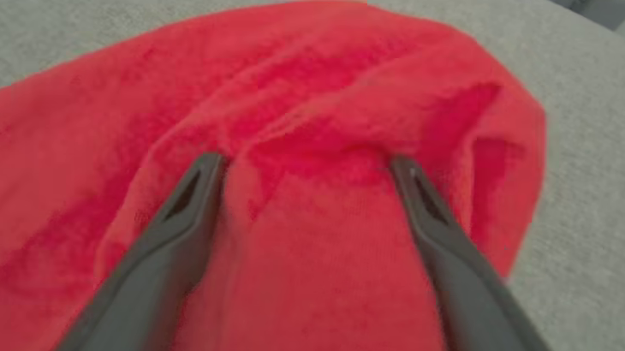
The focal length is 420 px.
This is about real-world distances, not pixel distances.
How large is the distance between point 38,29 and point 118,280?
0.14m

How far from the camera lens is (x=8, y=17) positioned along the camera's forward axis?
0.541ft

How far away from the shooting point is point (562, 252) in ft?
0.47

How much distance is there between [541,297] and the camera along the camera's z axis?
0.439 ft

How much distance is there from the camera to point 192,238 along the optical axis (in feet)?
0.27

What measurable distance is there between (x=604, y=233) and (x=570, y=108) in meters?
0.06

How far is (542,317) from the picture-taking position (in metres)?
0.13

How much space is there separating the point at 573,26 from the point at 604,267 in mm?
137

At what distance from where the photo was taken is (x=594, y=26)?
0.22m

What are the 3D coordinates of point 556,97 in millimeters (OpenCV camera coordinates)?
(105, -34, 177)

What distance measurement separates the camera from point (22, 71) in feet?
0.50

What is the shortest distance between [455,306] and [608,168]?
0.429 feet

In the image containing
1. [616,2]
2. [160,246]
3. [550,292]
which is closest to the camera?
[160,246]

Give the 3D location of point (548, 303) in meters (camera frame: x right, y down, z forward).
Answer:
(0.074, 0.040, 0.133)

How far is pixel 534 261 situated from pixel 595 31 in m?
0.15

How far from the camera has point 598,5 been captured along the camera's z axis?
426 millimetres

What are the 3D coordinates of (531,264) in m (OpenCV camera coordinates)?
(0.071, 0.029, 0.138)

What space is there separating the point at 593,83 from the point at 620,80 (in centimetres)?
1.7

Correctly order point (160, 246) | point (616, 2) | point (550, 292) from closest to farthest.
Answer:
point (160, 246), point (550, 292), point (616, 2)

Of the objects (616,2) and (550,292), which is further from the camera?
(616,2)

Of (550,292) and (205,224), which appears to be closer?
(205,224)

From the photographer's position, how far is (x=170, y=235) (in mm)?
80
